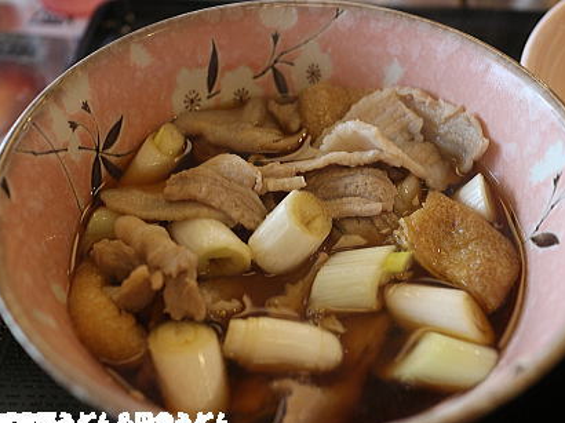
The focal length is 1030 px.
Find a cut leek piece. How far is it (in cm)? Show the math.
Location: (281, 345)
Edges: (225, 339), (342, 353)
Apparent size = √((342 − 225)² + (353 − 339)²) = 118 px
Physical size ≈ 2.8 cm
Depth = focal length × physical size / apparent size = 1030 × 2.8 / 118 = 24.4 cm
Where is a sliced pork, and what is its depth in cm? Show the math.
Location: (221, 189)
Edges: (172, 175), (266, 210)
Apparent size = √((266 − 172)² + (210 − 175)²) = 100 px
Physical size ≈ 2.6 cm
Depth = focal length × physical size / apparent size = 1030 × 2.6 / 100 = 26.8 cm
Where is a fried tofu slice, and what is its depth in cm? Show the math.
Location: (462, 250)
Edges: (415, 211), (510, 288)
Apparent size = √((510 − 415)² + (288 − 211)²) = 122 px
Physical size ≈ 3.2 cm
Depth = focal length × physical size / apparent size = 1030 × 3.2 / 122 = 27.0 cm
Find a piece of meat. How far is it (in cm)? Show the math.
Location: (367, 153)
Edges: (261, 167), (448, 167)
Apparent size = 448 − 261 = 187 px
Physical size ≈ 5.2 cm
Depth = focal length × physical size / apparent size = 1030 × 5.2 / 187 = 28.6 cm
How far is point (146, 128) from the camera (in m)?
0.301
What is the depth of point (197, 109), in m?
0.310
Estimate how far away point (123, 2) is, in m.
0.378
